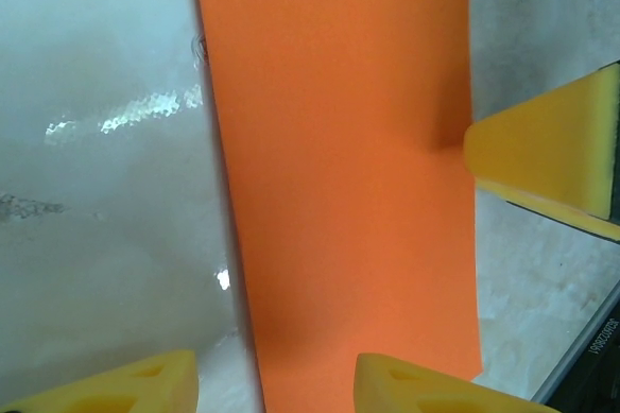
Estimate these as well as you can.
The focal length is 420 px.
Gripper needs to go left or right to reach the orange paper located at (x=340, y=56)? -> right
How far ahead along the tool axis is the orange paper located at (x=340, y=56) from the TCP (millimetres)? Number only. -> 55
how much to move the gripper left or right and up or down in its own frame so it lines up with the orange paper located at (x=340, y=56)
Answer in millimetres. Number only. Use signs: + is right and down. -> [17, -62]
